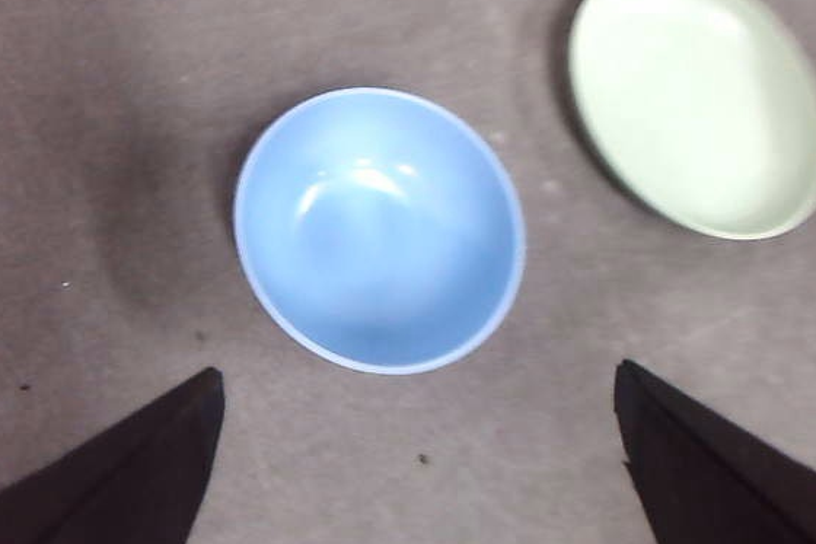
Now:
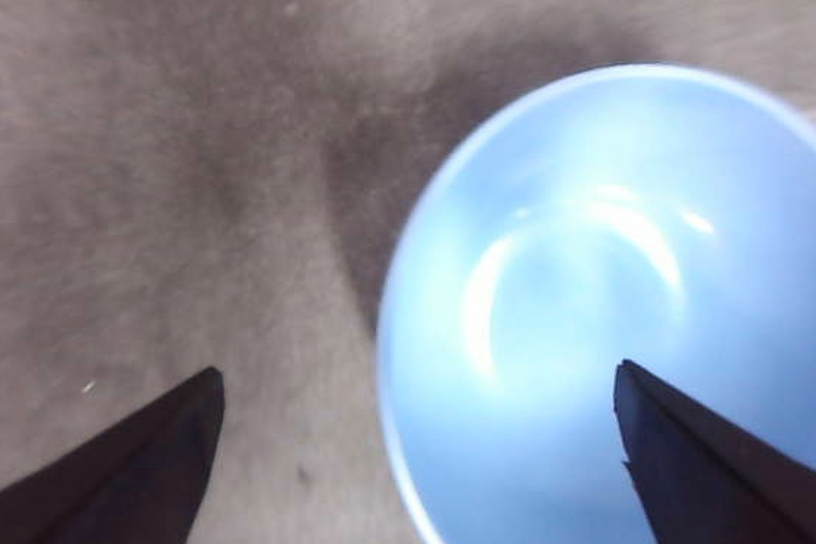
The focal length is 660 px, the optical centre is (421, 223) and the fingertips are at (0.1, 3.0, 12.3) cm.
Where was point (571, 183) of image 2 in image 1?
[340, 158]
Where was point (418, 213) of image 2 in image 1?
[244, 175]
